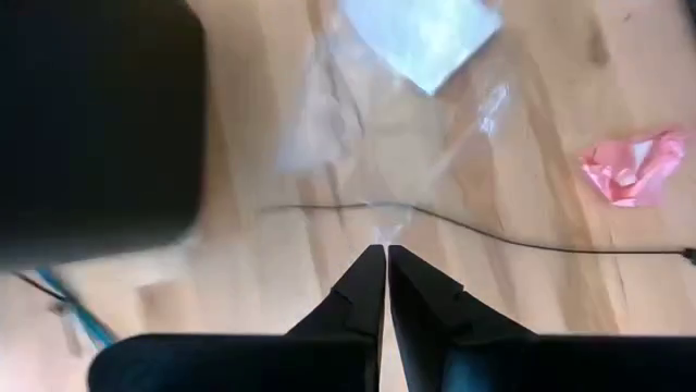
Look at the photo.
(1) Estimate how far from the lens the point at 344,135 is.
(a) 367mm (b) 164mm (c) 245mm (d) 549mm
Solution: (c) 245mm
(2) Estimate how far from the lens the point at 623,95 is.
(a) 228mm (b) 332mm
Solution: (a) 228mm
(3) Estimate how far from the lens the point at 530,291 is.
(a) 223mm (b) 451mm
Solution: (a) 223mm
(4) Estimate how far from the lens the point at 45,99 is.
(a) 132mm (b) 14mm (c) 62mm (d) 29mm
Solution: (a) 132mm
